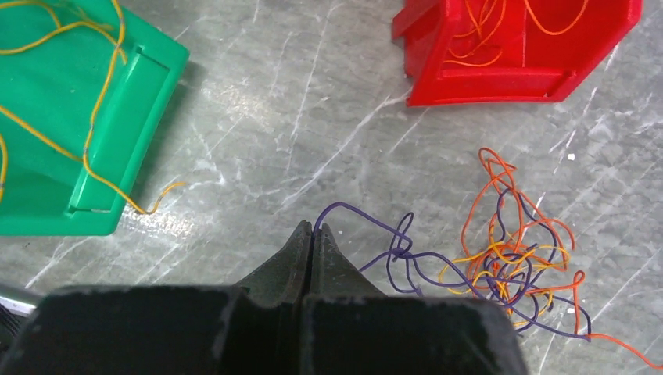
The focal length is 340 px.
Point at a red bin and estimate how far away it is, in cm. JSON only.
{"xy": [539, 52], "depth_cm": 24.7}
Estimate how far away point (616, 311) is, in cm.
31.9
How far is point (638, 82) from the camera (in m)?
0.29
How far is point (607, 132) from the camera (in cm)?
28.9
